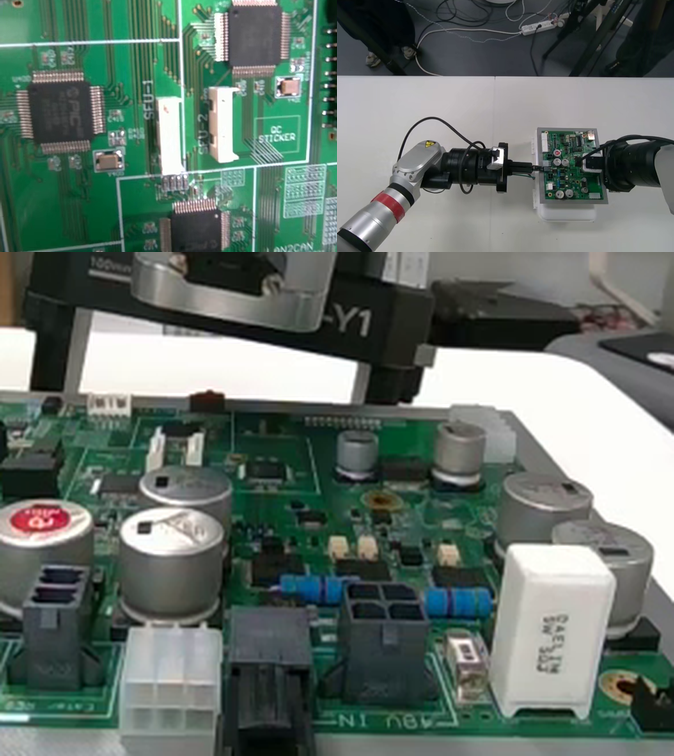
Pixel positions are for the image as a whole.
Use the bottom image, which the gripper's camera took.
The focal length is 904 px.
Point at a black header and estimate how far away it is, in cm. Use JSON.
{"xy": [266, 647], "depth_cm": 13.3}
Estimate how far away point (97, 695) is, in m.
0.138
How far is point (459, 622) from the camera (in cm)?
16.9
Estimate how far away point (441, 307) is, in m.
2.758
